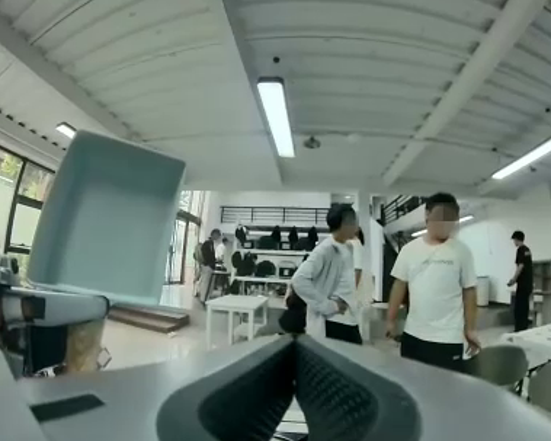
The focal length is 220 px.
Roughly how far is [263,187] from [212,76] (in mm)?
2724

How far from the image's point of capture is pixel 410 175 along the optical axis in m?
3.764

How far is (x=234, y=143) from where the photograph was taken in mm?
3256

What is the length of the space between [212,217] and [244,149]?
2986mm

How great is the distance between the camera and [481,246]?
4384mm

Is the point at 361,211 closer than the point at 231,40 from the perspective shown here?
No

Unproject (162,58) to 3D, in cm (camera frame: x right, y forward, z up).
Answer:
(-111.7, 174.5, 154.0)

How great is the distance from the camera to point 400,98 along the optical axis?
1973 mm

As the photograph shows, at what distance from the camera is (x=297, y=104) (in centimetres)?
234.2

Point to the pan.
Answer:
[108,217]

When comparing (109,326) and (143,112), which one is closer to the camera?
(143,112)

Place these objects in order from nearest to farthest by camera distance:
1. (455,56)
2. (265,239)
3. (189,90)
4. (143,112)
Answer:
(455,56) < (189,90) < (143,112) < (265,239)

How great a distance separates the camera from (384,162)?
3421 mm

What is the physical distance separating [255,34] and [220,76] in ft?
2.028

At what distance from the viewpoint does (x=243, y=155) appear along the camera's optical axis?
3627 millimetres

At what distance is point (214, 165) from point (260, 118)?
1.926 meters

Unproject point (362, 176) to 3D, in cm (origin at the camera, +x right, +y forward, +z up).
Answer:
(173.4, 412.5, 88.6)

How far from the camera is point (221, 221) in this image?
19.757 ft
